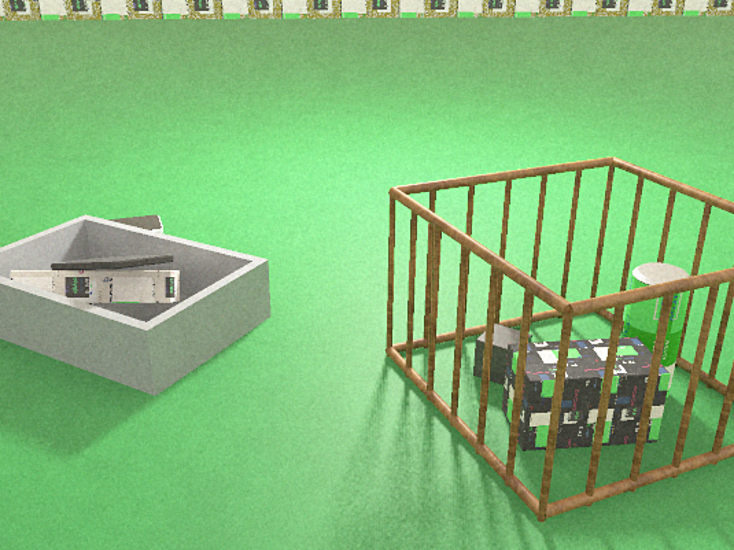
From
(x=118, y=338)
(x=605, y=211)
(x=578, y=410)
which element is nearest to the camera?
(x=578, y=410)

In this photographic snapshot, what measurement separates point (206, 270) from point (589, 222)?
2.046ft

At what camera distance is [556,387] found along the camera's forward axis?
1.885ft

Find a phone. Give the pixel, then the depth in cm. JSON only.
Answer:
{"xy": [111, 264], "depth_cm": 81.6}

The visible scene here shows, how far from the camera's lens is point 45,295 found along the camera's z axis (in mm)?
822

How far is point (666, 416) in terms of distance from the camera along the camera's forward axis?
0.762m

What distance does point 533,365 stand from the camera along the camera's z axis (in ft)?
2.304

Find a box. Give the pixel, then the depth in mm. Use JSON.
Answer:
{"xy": [583, 392], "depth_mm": 690}

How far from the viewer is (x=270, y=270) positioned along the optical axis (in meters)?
1.066

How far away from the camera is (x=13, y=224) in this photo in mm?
1219

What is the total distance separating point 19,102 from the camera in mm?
2015

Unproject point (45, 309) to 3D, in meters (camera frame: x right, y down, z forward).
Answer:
(-0.340, 0.036, 0.824)

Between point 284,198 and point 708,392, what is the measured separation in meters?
0.771

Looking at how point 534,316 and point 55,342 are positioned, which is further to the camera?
point 534,316

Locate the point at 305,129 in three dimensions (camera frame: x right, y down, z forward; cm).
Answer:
(-14.0, -32.9, 177.2)

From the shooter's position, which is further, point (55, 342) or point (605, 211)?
point (605, 211)

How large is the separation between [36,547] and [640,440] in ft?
1.586

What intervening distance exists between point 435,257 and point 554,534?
0.844 feet

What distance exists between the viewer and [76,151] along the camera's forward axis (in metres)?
1.597
